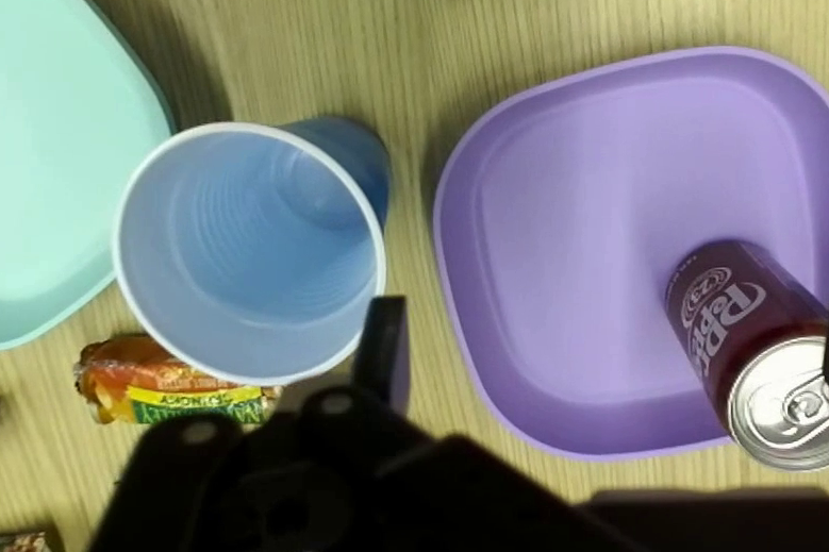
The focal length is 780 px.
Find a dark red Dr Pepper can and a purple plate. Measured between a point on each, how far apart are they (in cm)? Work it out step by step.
Dark red Dr Pepper can: at (720, 319), depth ≈ 30.1 cm
Purple plate: at (571, 181), depth ≈ 36.3 cm
Gap in the image plane ≈ 7.7 cm
Depth gap = 36.3 − 30.1 = 6.2 cm
Total distance = √(gap in the image plane² + depth gap²) = √(7.7² + 6.2²) = 9.9 cm
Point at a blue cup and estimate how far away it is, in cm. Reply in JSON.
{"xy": [252, 255], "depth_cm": 32.6}
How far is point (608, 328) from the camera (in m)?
0.385
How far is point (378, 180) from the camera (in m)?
0.316
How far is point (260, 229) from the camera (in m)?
0.341
